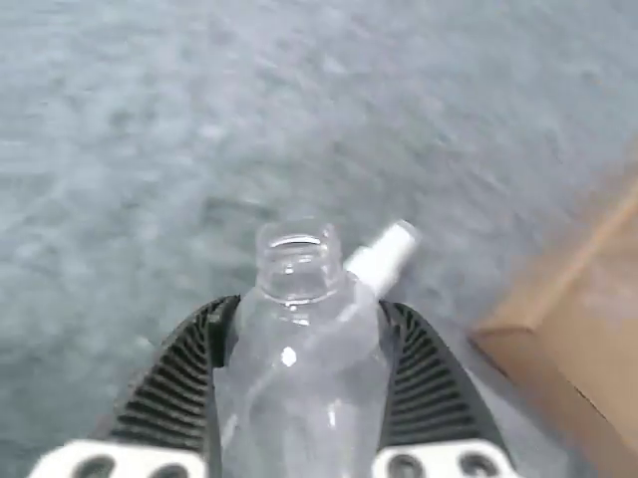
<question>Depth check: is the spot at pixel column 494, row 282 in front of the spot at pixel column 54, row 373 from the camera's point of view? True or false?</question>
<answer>False.</answer>
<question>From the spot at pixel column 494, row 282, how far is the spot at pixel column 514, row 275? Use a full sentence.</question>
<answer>The real-world distance between the spot at pixel column 494, row 282 and the spot at pixel column 514, row 275 is approximately 1.3 cm.</answer>
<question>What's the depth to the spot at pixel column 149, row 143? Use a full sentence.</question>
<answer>The spot at pixel column 149, row 143 sits 25.0 cm from the camera.</answer>
